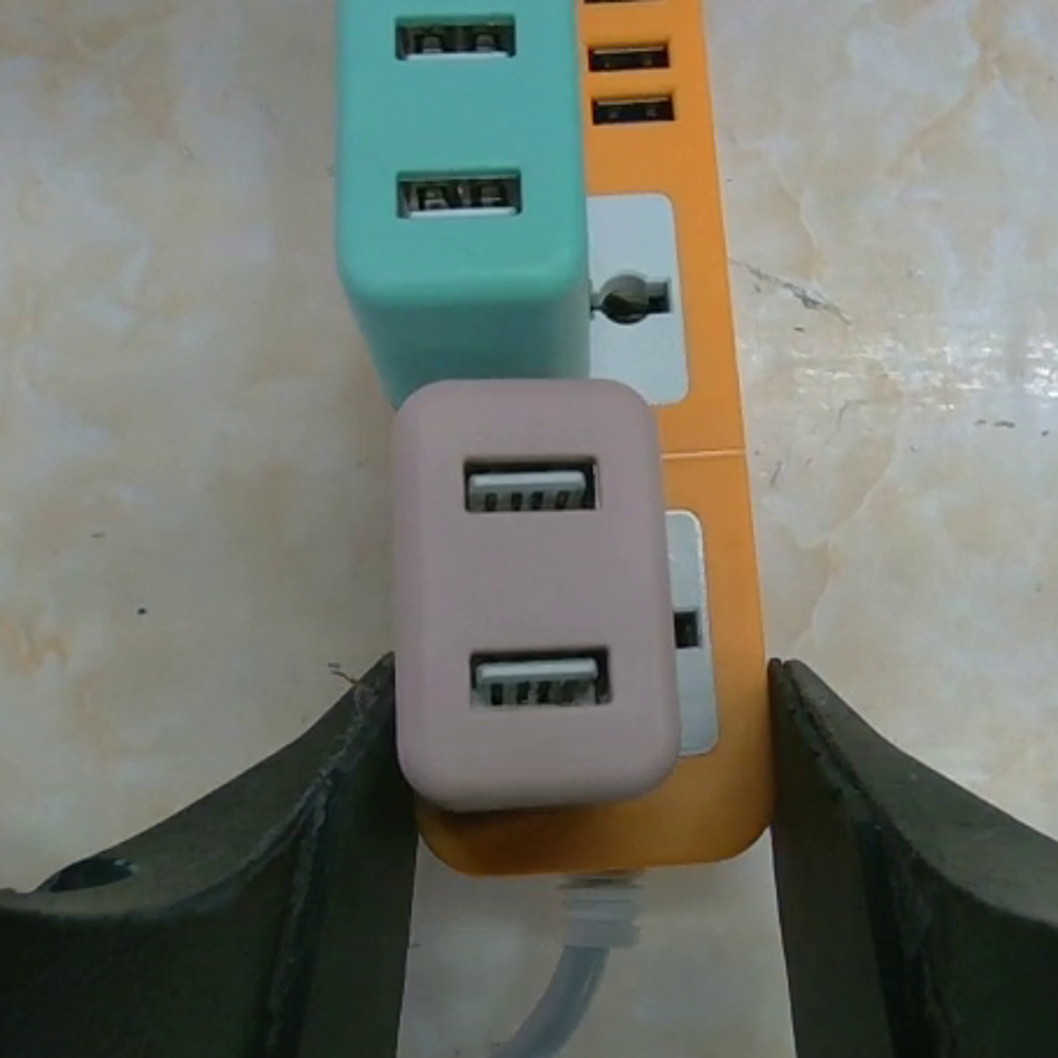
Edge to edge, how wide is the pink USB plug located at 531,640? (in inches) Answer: 1.0
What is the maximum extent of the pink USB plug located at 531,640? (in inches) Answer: 1.5
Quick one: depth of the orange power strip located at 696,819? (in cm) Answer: 13.1
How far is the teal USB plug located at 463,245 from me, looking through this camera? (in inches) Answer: 3.8
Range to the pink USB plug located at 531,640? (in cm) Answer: 8.9
